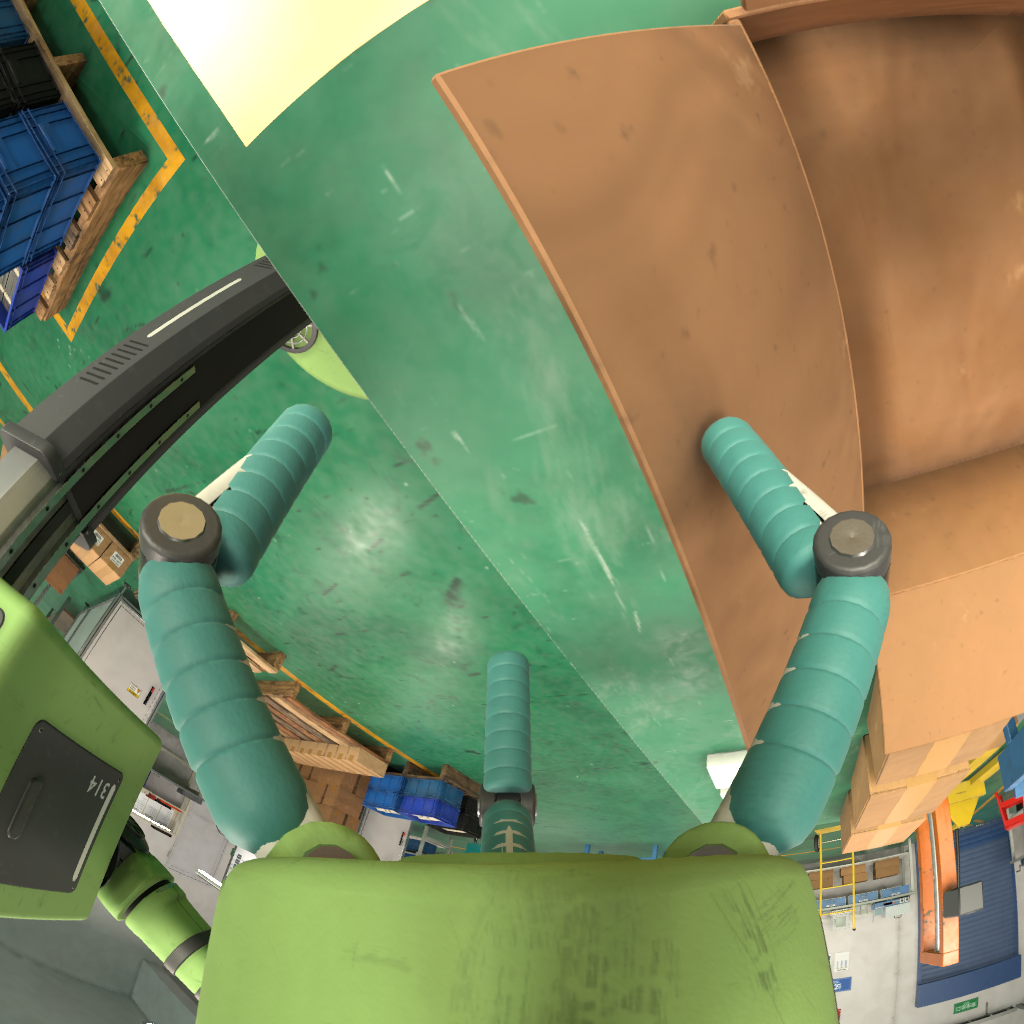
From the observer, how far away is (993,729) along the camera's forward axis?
0.331 m

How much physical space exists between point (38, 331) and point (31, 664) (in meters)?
2.198

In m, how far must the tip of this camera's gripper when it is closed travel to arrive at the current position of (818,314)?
0.124

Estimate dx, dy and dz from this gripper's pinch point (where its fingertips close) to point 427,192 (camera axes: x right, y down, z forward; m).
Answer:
(-0.048, -0.181, 0.106)

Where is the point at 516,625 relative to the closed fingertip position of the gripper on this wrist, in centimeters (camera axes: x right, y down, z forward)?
(1.7, 43.3, 175.8)

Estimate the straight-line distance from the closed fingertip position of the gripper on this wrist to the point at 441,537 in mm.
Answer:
1514

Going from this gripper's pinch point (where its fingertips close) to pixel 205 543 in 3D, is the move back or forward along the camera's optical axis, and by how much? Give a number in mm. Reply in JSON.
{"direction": "back", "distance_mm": 65}

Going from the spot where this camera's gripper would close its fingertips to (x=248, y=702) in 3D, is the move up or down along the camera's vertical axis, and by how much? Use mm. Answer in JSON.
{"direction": "down", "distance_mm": 21}

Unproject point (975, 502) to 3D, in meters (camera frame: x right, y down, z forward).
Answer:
(0.309, -0.006, 0.231)

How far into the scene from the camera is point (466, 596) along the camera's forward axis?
71.72 inches

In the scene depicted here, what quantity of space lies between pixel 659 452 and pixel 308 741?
416.2 centimetres

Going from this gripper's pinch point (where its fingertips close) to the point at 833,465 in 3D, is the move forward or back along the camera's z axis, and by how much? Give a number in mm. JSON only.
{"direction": "forward", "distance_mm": 36}

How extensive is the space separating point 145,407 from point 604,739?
2644 millimetres

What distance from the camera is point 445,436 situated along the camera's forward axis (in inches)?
13.85

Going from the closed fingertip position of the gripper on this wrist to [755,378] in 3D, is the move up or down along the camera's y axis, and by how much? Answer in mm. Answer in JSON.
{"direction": "up", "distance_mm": 40}

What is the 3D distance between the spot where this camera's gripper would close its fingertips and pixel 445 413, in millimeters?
225

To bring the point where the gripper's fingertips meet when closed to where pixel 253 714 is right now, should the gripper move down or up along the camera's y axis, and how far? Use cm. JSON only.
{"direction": "down", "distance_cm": 2.2}

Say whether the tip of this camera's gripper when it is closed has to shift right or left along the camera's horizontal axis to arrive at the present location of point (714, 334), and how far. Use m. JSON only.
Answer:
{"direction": "right", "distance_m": 0.048}

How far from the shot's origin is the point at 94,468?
405 mm

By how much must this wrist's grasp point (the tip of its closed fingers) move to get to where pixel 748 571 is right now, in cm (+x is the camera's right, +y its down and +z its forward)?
(7.4, 1.5, 1.4)
